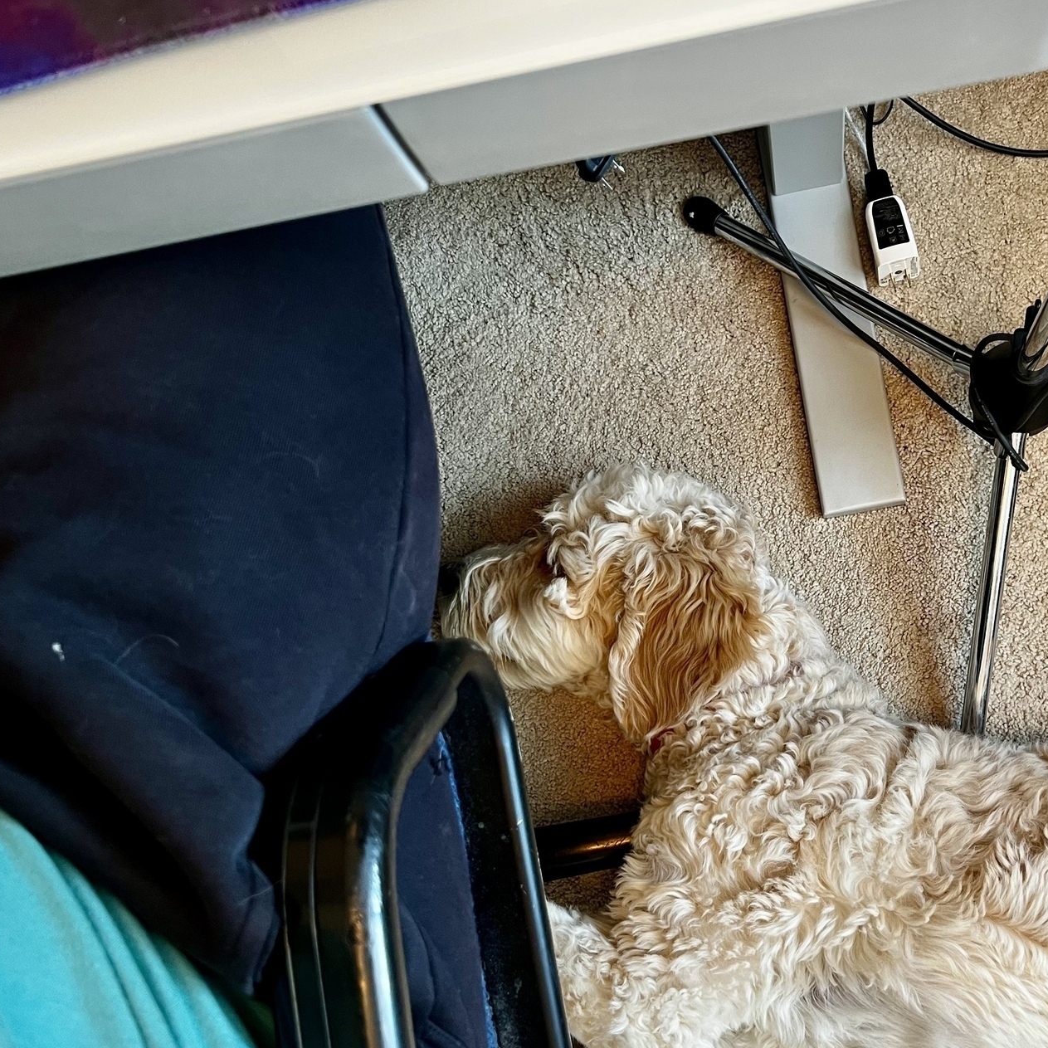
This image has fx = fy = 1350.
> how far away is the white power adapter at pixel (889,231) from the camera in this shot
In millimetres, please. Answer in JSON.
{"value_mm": 955}
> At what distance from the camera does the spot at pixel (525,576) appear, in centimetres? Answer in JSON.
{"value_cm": 87.8}
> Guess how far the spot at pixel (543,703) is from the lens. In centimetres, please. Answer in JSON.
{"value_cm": 97.6}
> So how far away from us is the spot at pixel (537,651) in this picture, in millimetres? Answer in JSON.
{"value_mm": 870}
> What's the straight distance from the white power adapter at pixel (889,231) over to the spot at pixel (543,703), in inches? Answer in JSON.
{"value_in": 16.4}
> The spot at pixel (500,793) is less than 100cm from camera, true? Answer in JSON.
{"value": true}
